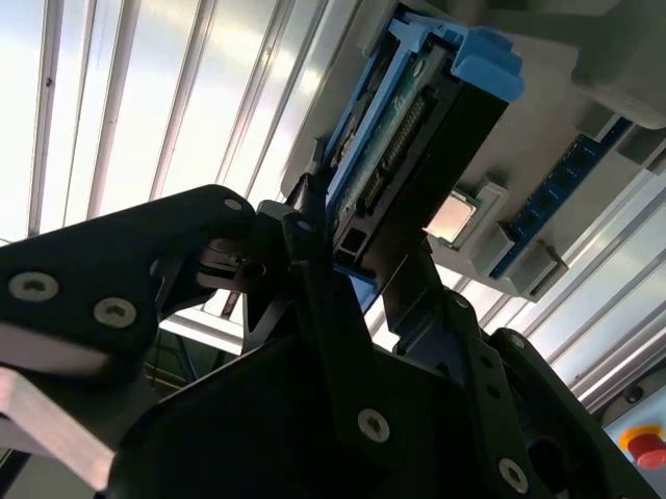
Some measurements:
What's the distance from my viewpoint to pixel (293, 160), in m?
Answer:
0.276 m
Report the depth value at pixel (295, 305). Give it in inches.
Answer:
3.6 in
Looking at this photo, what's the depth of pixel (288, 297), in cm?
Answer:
9.4 cm
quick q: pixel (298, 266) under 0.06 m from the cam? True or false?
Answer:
false
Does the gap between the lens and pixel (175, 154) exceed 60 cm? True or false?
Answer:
false
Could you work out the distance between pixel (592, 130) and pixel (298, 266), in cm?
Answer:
22.7 cm
